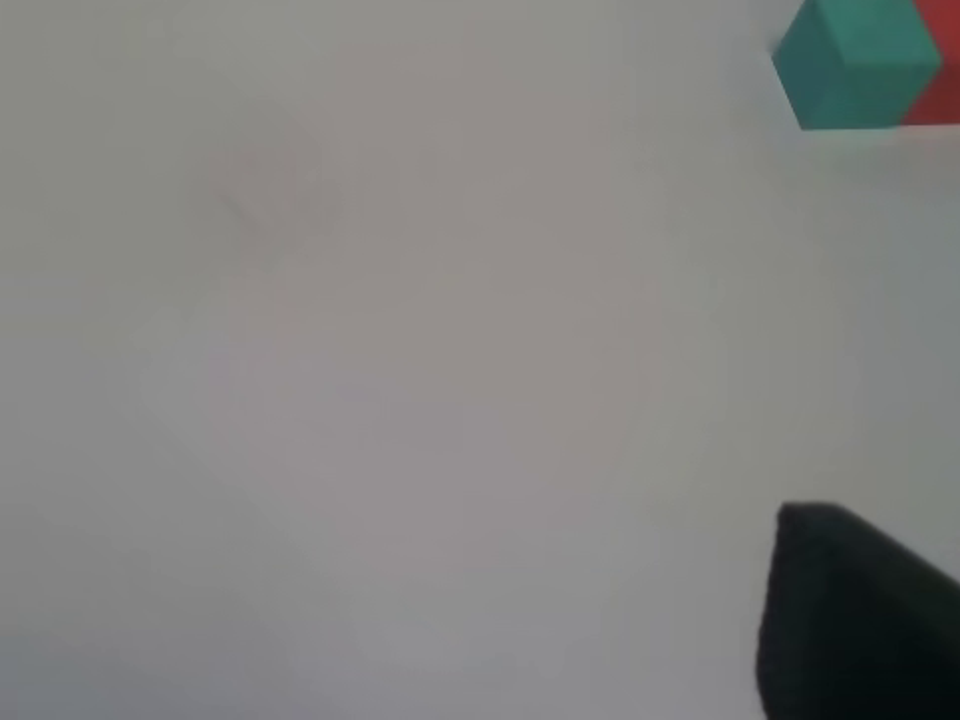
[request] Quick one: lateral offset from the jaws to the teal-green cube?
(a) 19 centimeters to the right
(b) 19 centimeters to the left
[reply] a
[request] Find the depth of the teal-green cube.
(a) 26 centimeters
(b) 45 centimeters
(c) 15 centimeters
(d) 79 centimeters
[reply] b
